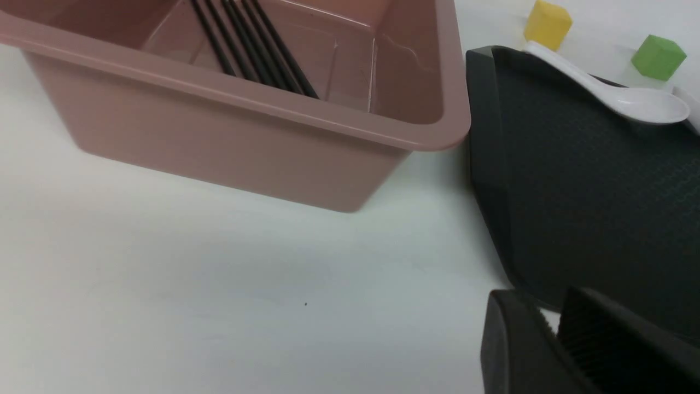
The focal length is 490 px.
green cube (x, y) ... (x=658, y=56)
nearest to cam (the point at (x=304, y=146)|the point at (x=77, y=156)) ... point at (x=304, y=146)
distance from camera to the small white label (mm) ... Not in frame.
